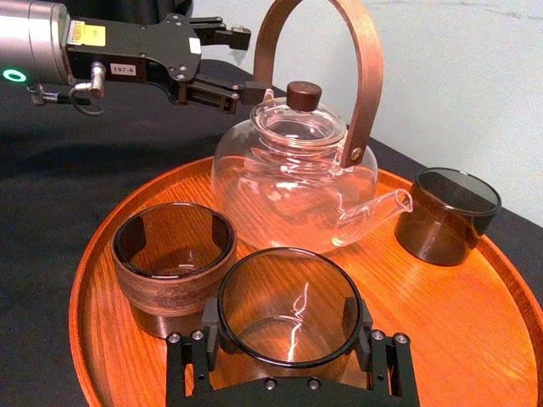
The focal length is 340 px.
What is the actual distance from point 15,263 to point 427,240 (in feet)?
1.069

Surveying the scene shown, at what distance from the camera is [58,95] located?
0.292 meters

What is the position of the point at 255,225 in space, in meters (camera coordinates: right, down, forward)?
(-0.013, 0.013, 0.255)

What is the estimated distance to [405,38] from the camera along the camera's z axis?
43.2 cm

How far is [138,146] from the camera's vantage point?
41.5cm

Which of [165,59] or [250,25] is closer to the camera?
[165,59]

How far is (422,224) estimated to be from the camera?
0.278 m

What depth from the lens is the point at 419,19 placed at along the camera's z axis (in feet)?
1.346

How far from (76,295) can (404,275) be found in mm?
240

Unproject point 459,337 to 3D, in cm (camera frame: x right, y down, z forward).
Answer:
(12.8, 8.9, 22.8)

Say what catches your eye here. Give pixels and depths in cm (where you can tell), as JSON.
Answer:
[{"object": "glass", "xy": [288, 308]}, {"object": "tray", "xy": [474, 306], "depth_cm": 25.2}]

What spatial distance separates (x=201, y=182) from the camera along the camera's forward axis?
35.2cm

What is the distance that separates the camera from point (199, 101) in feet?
0.898

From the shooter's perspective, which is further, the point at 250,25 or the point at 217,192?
the point at 250,25

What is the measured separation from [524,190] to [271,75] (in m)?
0.308

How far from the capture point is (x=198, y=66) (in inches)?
10.74

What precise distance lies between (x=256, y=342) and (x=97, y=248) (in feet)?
0.486

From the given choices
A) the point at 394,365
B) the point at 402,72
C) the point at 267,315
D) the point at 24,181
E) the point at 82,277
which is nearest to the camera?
the point at 394,365
